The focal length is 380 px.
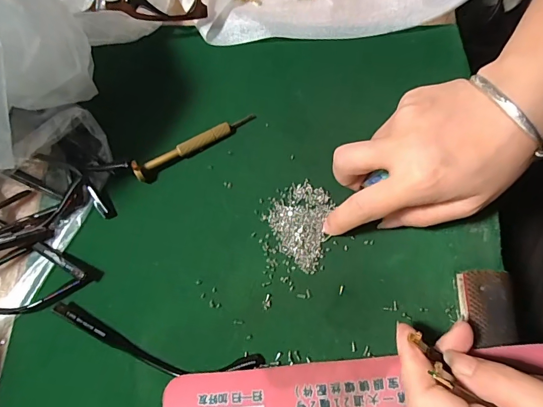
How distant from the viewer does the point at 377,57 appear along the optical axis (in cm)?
30.3

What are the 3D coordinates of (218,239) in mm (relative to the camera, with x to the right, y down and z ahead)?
(-36, 25, 262)

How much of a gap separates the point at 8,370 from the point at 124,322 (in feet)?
0.254

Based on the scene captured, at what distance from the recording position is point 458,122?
20.4cm

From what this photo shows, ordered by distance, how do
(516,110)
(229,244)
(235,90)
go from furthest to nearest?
(235,90), (229,244), (516,110)

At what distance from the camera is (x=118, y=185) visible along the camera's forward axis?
0.902ft

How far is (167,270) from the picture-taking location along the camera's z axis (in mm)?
255

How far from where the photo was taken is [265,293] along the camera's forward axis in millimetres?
248

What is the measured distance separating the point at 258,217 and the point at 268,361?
9.2 cm

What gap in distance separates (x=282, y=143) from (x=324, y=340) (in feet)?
0.453

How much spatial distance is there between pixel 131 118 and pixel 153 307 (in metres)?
0.139

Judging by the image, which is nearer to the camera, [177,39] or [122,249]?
[122,249]

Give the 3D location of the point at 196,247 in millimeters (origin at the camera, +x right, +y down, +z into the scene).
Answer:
(-51, 30, 261)

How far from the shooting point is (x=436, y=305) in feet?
0.797

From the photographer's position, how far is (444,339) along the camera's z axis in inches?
8.33

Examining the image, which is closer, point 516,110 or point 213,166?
point 516,110

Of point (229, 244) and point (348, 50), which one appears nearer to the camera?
point (229, 244)

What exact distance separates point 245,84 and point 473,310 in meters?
0.224

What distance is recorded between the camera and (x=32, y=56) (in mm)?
213

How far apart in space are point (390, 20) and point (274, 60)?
100mm

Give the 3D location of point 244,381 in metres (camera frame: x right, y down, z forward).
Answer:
(-0.016, 0.104, 0.224)

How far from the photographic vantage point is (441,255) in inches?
9.95

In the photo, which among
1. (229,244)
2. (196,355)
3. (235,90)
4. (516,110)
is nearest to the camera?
(516,110)
